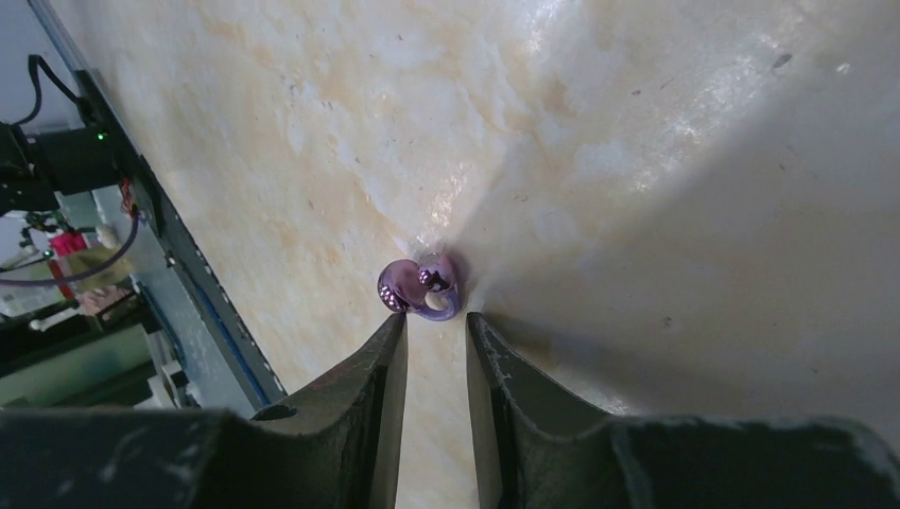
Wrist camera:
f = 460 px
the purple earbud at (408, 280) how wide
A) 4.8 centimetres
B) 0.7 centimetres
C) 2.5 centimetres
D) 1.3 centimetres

C

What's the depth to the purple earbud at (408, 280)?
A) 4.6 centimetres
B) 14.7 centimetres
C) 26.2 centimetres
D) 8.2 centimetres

B

